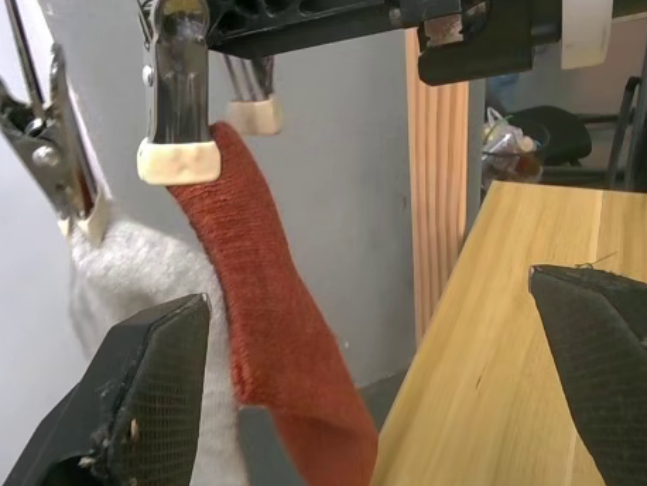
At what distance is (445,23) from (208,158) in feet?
0.225

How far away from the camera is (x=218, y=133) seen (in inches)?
6.10

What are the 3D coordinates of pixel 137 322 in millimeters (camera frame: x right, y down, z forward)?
(-29, 12, 88)

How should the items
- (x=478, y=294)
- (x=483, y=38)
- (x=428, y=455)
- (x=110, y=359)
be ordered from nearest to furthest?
(x=110, y=359) → (x=483, y=38) → (x=428, y=455) → (x=478, y=294)

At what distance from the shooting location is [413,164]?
0.556 metres

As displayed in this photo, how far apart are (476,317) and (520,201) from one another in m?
0.211

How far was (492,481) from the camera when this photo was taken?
32.5 centimetres

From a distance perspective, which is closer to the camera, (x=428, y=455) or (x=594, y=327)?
(x=594, y=327)

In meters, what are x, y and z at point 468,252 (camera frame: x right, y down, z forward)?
(0.146, 0.009, 0.560)

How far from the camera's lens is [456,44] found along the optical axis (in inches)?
5.55

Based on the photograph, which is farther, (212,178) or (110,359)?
(212,178)

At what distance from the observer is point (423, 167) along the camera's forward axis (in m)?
0.547

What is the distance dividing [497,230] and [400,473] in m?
0.311

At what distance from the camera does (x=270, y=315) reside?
16.6 cm

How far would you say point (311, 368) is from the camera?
0.614ft

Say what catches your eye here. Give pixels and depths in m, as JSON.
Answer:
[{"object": "metal clip", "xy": [177, 101], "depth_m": 0.142}]

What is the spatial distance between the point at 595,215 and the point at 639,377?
55.3 cm

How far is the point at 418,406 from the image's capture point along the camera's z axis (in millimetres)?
389
